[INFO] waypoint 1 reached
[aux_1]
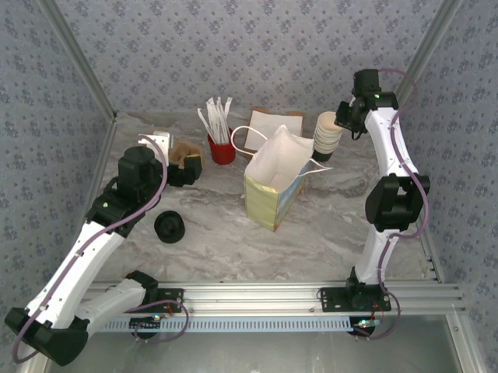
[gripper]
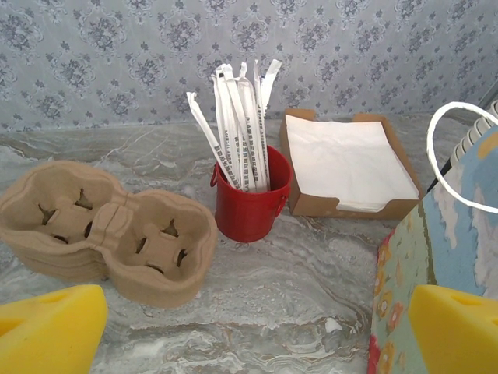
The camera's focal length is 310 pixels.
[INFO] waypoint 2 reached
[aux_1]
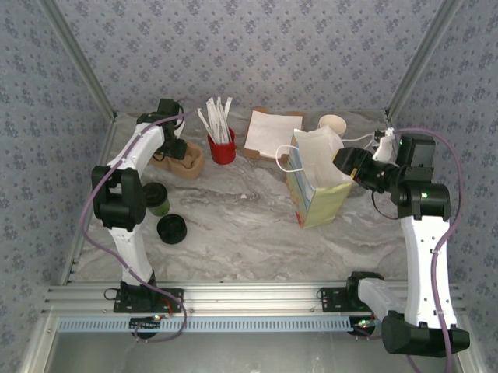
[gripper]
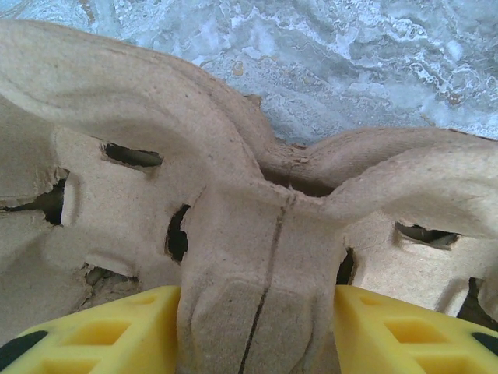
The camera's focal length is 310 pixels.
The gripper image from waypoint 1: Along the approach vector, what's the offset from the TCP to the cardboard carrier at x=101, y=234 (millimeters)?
180

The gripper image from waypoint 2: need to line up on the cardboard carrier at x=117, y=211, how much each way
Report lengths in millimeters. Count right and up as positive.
[-50, 17]

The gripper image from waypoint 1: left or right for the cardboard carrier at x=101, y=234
left

